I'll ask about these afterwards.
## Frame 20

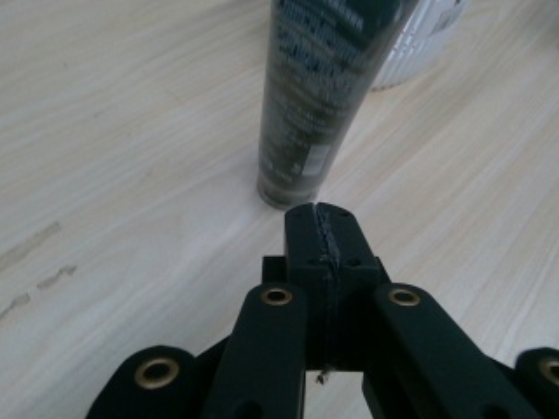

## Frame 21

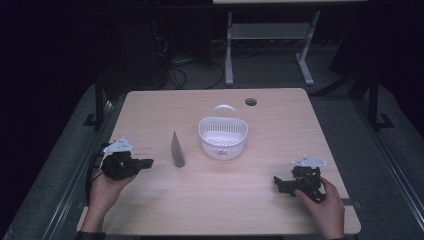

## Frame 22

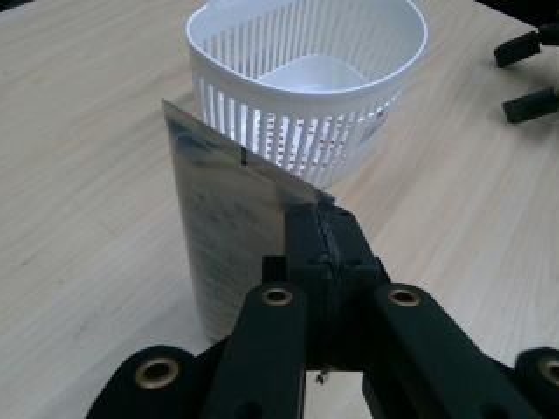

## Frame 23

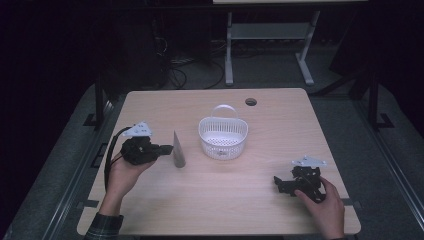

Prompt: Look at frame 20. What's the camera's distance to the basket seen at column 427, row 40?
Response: approx. 9.9 inches

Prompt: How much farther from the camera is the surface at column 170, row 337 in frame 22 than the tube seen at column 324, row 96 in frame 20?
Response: 2.7 inches

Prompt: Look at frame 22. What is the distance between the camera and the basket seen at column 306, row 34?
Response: approx. 12.3 inches

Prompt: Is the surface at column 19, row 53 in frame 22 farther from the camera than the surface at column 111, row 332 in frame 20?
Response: yes

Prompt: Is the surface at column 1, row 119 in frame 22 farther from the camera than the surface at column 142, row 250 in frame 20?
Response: yes

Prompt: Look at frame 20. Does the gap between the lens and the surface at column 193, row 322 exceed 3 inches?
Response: yes

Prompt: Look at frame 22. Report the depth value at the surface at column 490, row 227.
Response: approx. 11.3 inches

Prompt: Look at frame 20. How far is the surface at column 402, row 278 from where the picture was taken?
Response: approx. 8.2 inches

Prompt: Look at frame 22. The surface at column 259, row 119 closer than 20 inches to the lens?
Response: yes

